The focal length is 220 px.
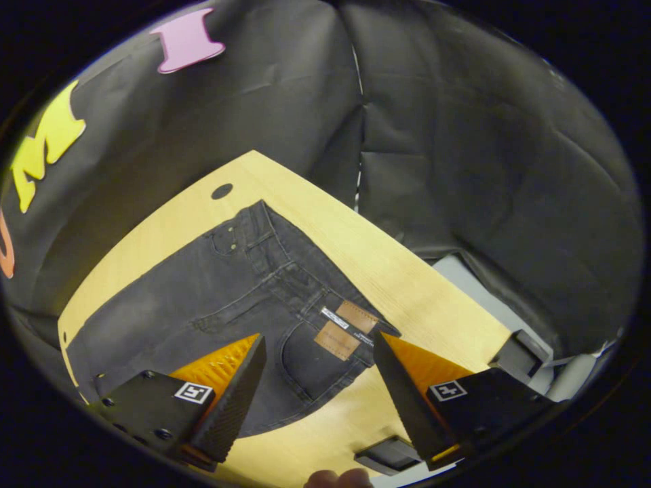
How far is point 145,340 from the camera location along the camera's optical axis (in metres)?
0.204

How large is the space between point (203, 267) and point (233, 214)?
12.6cm

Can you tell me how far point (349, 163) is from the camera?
2.671ft

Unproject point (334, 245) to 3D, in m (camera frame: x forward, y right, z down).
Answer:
(0.279, 0.012, 0.001)

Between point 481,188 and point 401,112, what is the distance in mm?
445

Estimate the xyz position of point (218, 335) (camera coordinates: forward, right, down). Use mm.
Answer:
(205, -121, 118)

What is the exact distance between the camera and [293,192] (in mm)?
367

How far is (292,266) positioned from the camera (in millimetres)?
252

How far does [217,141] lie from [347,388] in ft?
2.017

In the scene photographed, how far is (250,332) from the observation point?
20.5 cm

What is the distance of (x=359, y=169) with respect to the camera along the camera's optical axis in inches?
34.90

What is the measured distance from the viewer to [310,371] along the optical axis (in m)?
0.172

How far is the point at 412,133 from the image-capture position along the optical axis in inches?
25.57

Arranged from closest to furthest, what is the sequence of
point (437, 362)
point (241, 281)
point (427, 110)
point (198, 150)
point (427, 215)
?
point (437, 362) < point (241, 281) < point (198, 150) < point (427, 110) < point (427, 215)

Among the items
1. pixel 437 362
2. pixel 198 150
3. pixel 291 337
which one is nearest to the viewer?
pixel 437 362

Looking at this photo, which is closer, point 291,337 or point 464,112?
point 291,337

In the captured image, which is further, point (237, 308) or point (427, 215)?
point (427, 215)

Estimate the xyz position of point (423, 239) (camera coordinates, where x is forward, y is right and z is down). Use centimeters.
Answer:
(109.4, 52.9, -2.9)

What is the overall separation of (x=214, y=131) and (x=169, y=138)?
12.0 centimetres

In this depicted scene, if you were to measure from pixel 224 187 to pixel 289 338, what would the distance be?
0.383 m

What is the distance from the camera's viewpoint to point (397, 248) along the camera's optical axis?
263 mm

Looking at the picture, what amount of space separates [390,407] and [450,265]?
1.271 meters

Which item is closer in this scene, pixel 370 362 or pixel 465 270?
pixel 370 362
